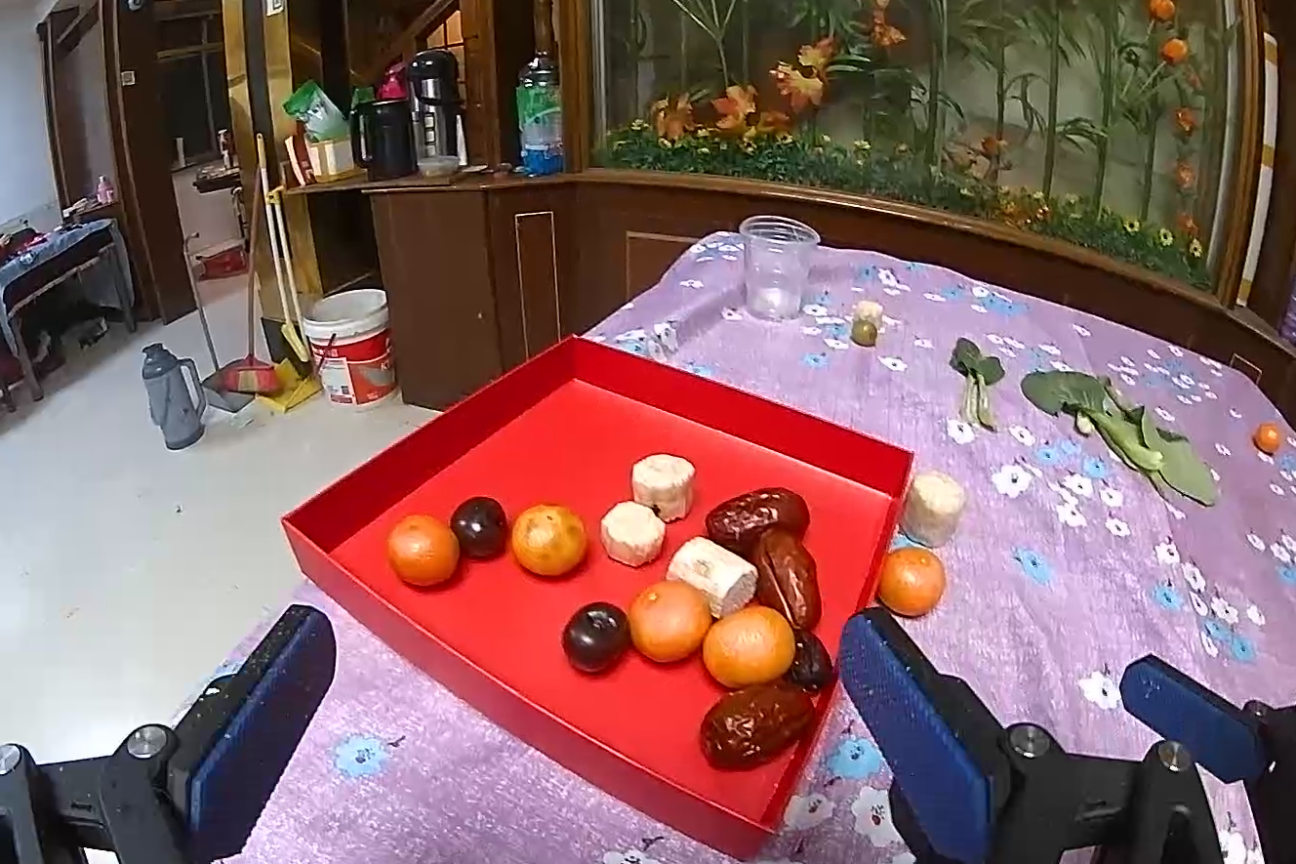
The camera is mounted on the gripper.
A tray lid slides in from the camera's right side. Which is hidden last: the dark round fruit at pixel (598, 629) or the small orange at pixel (912, 580)?
The dark round fruit.
If the small orange at pixel (912, 580) were moved slightly leftward in the frame, would it get farther from the dark round fruit at pixel (598, 629) in the image?
No.
